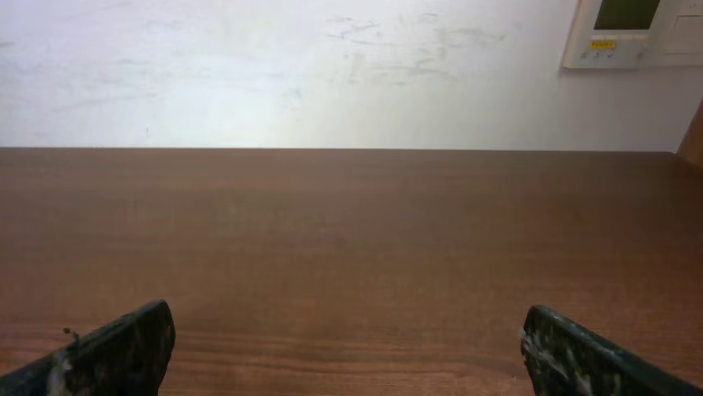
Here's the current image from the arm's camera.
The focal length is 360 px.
If I'm looking through this camera, how far away is the white wall seen at <330, 66>? [meters] Roughly is fine.
About 0.56m.
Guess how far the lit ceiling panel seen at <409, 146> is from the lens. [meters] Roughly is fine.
I can't see the lit ceiling panel here.
Is the point at <683, 224> nearer the camera than the point at <111, 54> is?
Yes.
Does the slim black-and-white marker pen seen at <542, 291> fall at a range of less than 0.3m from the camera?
I can't tell, because I don't see any slim black-and-white marker pen.
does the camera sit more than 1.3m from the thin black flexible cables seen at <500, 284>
I can't tell, because I don't see any thin black flexible cables.
